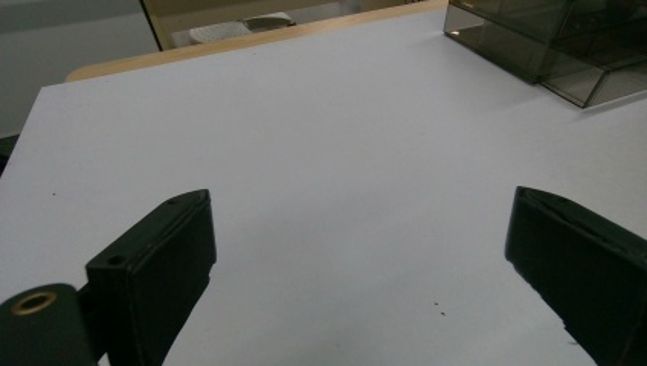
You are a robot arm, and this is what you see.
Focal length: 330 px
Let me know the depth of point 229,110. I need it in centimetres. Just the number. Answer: 29
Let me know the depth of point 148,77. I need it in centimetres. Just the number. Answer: 34
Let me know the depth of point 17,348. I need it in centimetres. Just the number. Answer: 5
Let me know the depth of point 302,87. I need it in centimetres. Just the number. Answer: 31
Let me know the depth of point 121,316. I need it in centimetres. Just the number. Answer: 6
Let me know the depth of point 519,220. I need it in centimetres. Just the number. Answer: 9
